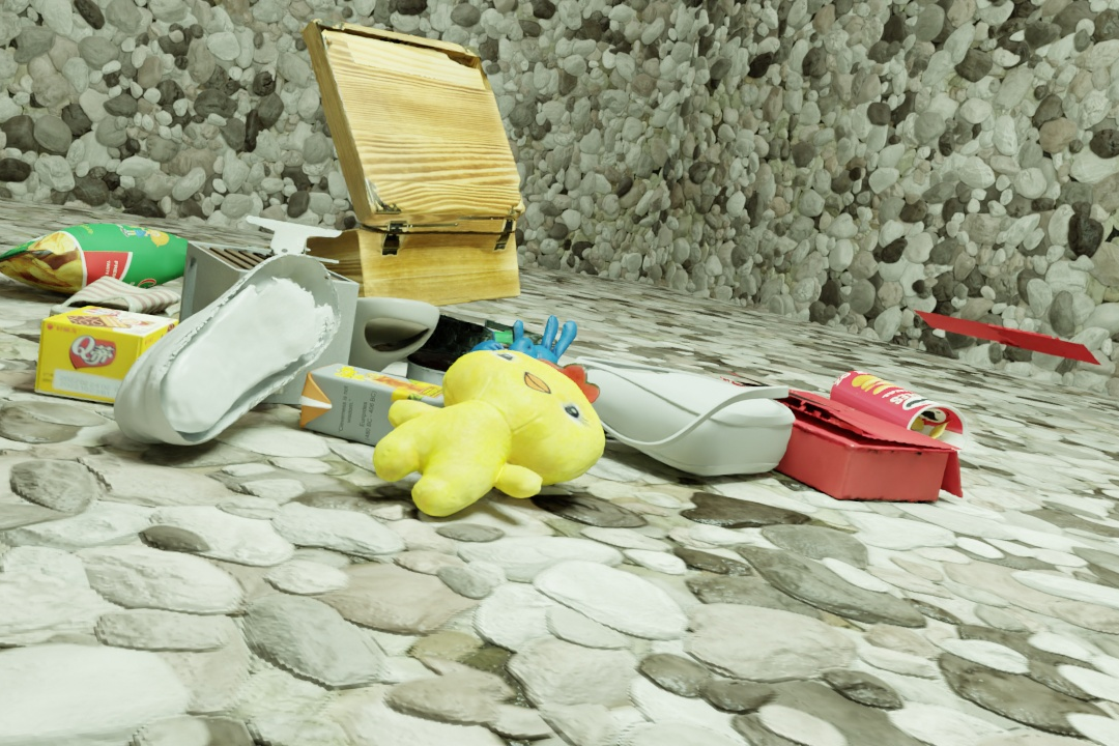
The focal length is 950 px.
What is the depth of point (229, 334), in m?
0.702
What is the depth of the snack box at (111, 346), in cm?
80.2
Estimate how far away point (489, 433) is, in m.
0.654
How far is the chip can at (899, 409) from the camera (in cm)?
118.1
